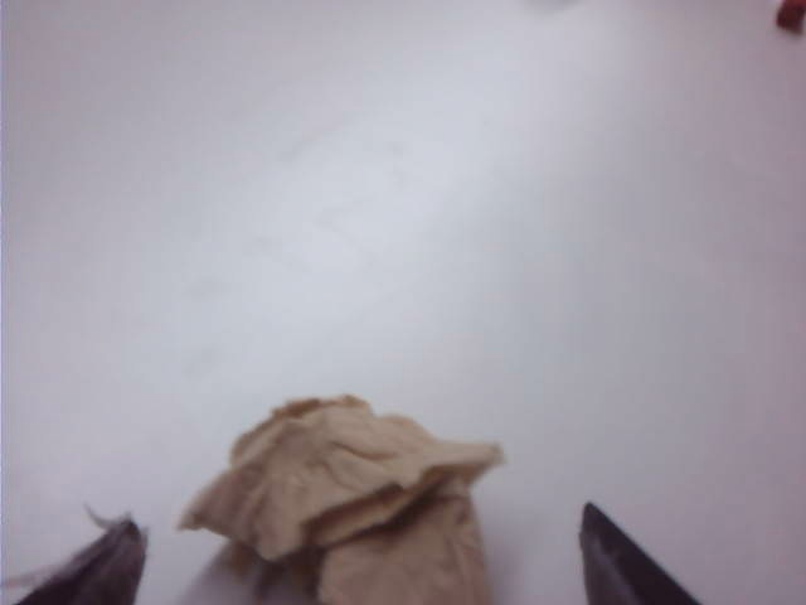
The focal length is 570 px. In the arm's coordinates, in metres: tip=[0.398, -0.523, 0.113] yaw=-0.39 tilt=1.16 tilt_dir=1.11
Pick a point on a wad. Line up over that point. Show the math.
Wad: at (353, 485)
Where the gripper would land: (342, 570)
Offset right in the picture ≈ 0.001 m
Offset up in the picture ≈ 0.016 m
Picture right, in the arm's axes = (cos(yaw), sin(yaw)) = (cos(-0.39), sin(-0.39)) = (0.925, -0.380)
Picture up, in the arm's axes = (-sin(yaw), cos(yaw)) = (0.380, 0.925)
Move = offset right × picture right + offset up × picture up = 0.001 × (0.925, -0.380) + 0.016 × (0.380, 0.925) = (0.007, 0.014) m
Target = tip + move = (0.398, -0.523) + (0.007, 0.014) = (0.405, -0.509) m
Distance to move = √(0.007² + 0.014²) = 0.016 m
Lined up already (within 0.02 m)? 0.016 < 0.02, so yes
